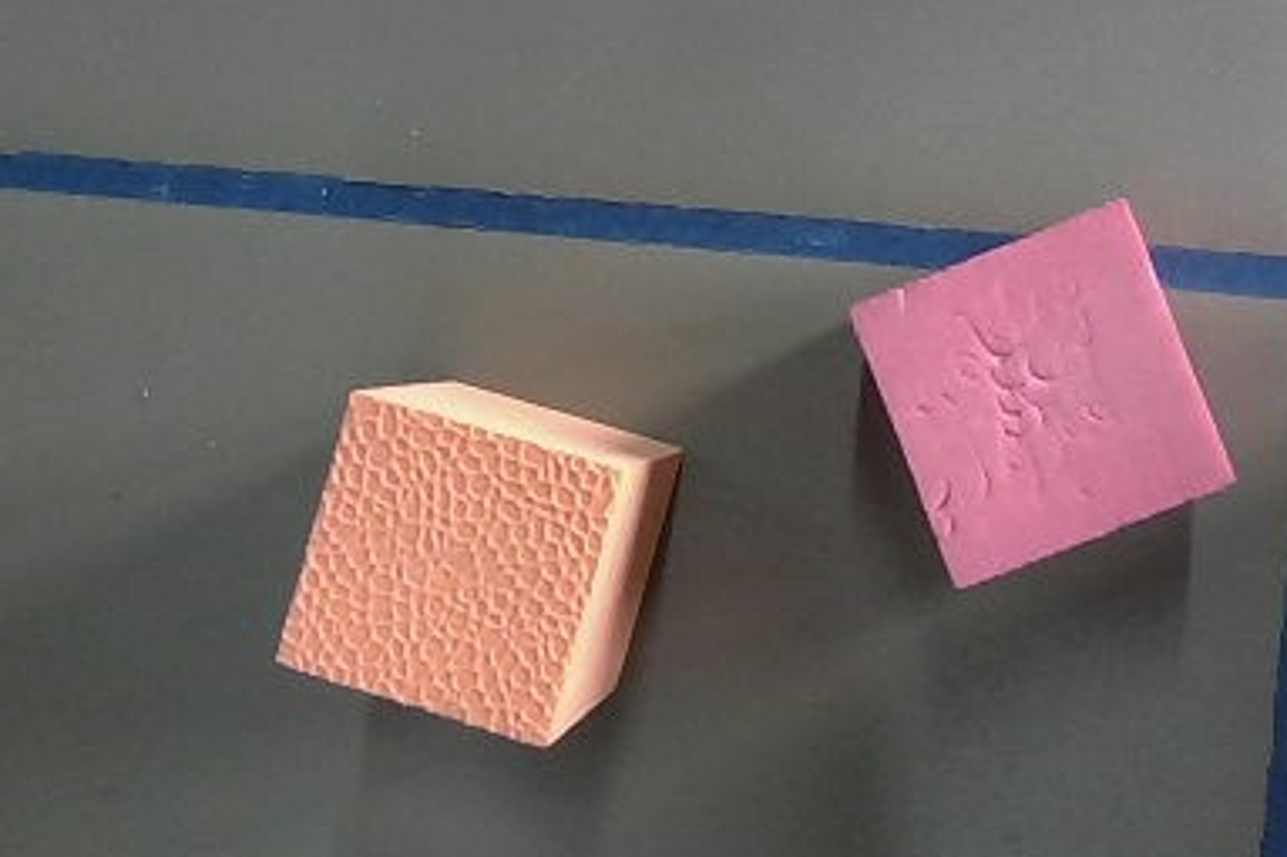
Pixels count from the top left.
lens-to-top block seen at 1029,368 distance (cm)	31
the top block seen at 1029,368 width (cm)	6
